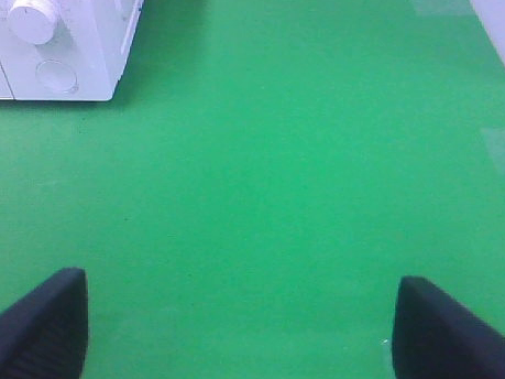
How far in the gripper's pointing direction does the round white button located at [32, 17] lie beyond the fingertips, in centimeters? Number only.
34.8
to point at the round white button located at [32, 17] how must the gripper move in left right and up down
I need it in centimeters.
16.0 to the left and 2.8 up
